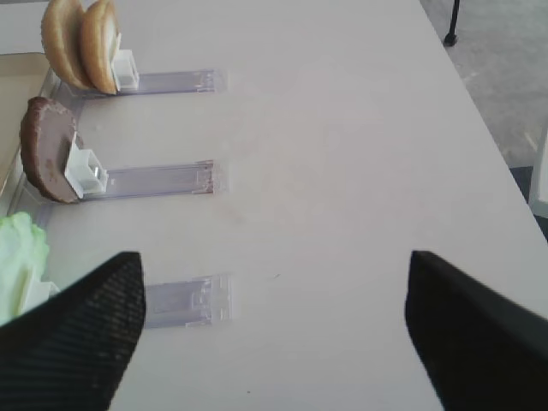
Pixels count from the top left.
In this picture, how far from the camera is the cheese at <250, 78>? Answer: cheese not found
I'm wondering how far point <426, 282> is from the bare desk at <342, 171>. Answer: 12.4 inches
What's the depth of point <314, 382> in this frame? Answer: 11.8 inches
